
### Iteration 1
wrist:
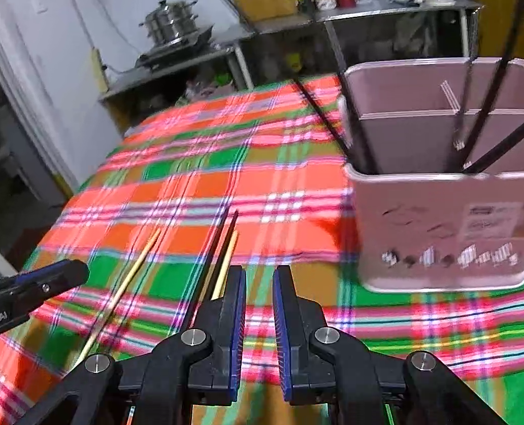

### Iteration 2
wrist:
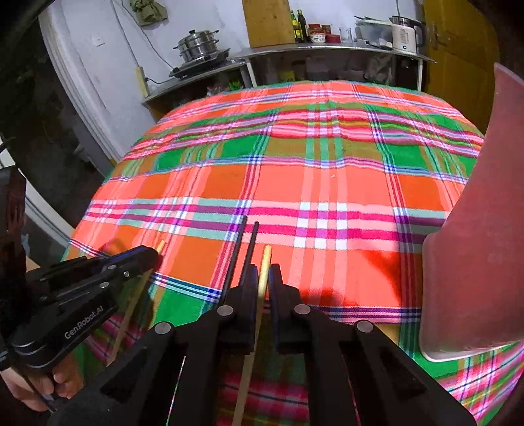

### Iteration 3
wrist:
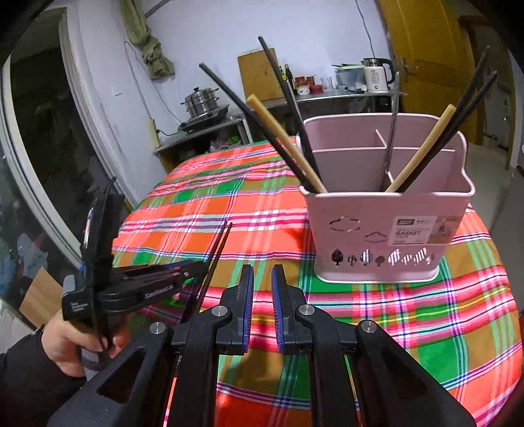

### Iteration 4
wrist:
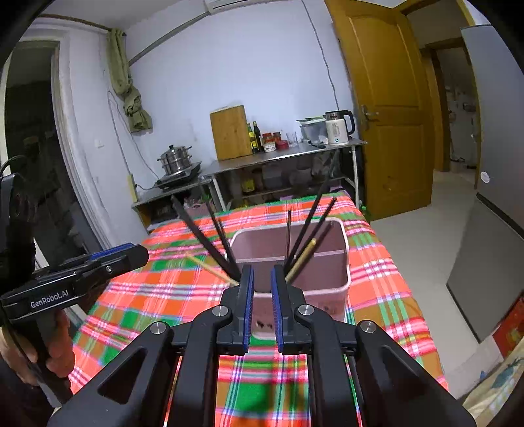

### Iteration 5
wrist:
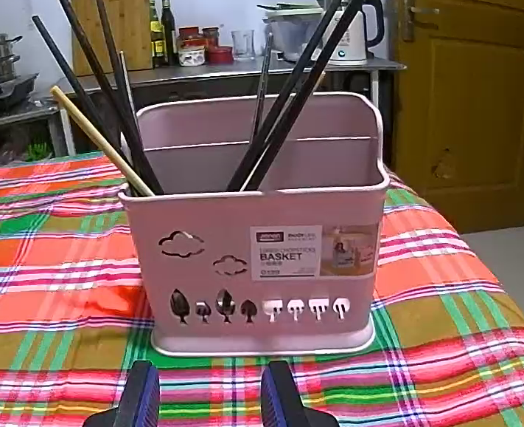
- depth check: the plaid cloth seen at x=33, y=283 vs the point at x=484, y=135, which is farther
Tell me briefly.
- I think the point at x=484, y=135.
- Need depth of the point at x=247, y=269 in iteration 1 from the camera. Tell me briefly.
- The depth is 10.9 inches.
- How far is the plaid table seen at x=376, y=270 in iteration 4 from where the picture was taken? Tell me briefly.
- About 12.1 inches from the camera.
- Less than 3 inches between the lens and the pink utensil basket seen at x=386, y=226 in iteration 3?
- No.
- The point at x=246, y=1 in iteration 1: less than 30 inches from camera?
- No.
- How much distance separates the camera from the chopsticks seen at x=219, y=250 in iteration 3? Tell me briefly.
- Roughly 10.8 inches from the viewpoint.
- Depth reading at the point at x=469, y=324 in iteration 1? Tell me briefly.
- 6.9 inches, roughly.
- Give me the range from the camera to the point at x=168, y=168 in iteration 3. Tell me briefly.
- Around 57.3 inches.
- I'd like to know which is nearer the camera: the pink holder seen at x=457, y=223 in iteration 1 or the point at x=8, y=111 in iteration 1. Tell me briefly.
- Should be the pink holder seen at x=457, y=223 in iteration 1.
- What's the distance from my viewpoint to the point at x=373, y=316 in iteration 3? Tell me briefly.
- Close to 5.9 inches.
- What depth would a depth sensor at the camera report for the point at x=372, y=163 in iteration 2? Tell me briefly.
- Depth: 6.7 inches.
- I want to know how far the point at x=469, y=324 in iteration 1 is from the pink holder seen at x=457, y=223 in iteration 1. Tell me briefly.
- Around 3.2 inches, point to point.
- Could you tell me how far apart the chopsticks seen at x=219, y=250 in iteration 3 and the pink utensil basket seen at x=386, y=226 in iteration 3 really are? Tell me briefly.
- Close to 8.4 inches.
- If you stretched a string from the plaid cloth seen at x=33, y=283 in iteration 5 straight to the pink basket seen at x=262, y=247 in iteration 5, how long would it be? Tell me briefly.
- They're about 8.9 inches apart.
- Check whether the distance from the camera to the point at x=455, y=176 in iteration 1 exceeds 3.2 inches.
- Yes.
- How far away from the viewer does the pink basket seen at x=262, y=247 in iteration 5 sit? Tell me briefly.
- Maybe 9.5 inches.
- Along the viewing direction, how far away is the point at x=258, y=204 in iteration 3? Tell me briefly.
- The point at x=258, y=204 in iteration 3 sits about 12.9 inches away.
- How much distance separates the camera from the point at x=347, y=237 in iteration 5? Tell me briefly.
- Depth: 9.4 inches.
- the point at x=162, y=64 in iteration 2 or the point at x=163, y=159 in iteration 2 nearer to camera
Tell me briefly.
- The point at x=163, y=159 in iteration 2, it seems.
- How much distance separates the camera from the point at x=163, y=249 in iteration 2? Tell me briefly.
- Estimated at 6.8 inches.
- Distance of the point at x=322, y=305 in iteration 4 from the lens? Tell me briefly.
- About 8.1 inches.
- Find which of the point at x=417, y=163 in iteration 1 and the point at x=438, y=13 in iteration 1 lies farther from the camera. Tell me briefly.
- My answer is the point at x=438, y=13 in iteration 1.
